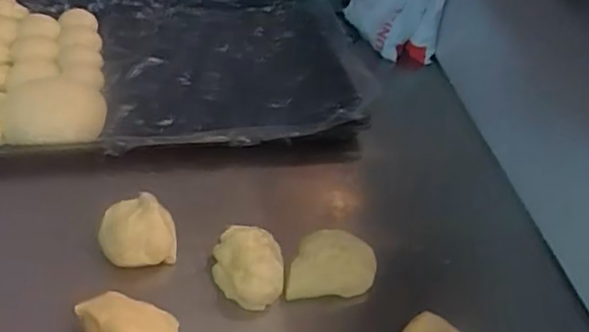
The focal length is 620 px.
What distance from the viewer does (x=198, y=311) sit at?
71.3cm

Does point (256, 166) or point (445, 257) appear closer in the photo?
point (256, 166)

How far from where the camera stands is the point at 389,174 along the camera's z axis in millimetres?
1004

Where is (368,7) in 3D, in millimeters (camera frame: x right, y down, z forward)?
(152, -325, 1265)

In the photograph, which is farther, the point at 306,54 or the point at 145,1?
the point at 145,1

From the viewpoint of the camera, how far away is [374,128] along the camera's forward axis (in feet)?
3.123

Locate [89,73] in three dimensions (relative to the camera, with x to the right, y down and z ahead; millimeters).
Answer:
(-377, -170, 1135)

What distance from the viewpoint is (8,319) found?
3.202 ft

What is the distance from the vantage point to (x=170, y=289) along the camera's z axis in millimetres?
743

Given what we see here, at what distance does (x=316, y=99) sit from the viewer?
1.084 meters

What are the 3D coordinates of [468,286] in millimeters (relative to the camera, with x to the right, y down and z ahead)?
(312, 217, 1108)

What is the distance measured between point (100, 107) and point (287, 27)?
559 millimetres

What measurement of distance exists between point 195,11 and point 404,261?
81.0 cm

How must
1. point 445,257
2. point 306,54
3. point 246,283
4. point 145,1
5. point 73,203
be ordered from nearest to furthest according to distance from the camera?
point 246,283
point 73,203
point 445,257
point 306,54
point 145,1

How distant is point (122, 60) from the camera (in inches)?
49.84

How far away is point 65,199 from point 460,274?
676 millimetres

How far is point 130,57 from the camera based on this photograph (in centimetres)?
127.8

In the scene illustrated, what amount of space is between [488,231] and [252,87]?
480 mm

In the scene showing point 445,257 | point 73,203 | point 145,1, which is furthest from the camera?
point 145,1

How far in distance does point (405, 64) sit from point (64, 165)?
63.6cm

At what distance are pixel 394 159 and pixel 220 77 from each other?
341 mm

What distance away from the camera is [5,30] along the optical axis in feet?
4.059

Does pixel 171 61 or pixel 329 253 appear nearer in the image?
pixel 329 253
